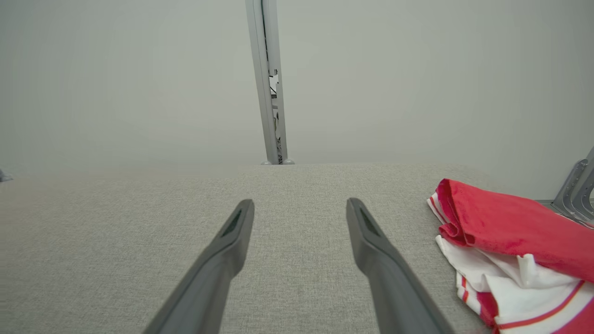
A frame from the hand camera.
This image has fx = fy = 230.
Q: Which of point x=397, y=102 and the red-and-white garment at x=510, y=232 is the camera farther from?
A: Point x=397, y=102
Q: Find the depth of point x=119, y=122.
A: 66.4 centimeters
Q: I want to know how far point x=500, y=105 is from the camera.
A: 60.7 centimeters
Q: How far away does point x=166, y=257 sit from the point where this was shot?
A: 23.7 centimeters
Q: Which of point x=160, y=53 and point x=360, y=188 is the camera farther from?
A: Point x=160, y=53
Q: distance camera point x=128, y=138
A: 68.8 centimeters
Q: Any idea how far the red-and-white garment at x=510, y=232 is from point x=160, y=53?
A: 74.2 centimeters
